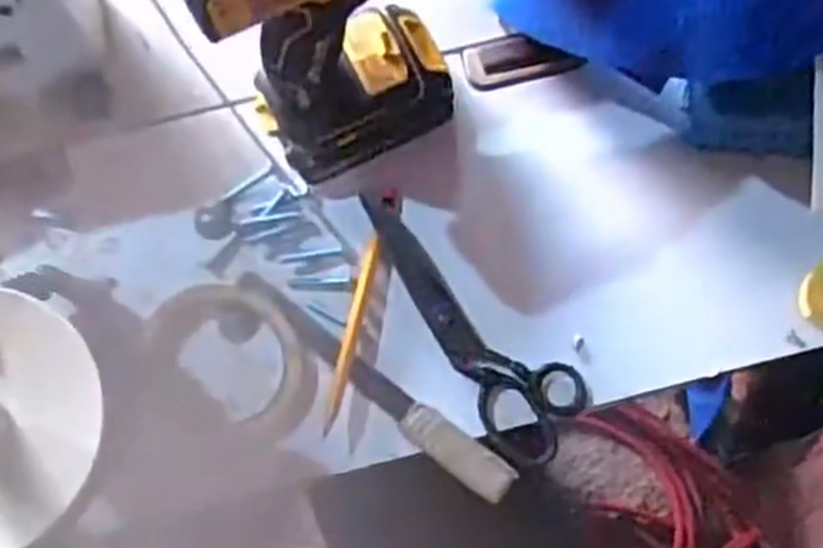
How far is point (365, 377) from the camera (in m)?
0.539
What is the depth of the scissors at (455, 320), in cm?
55.2
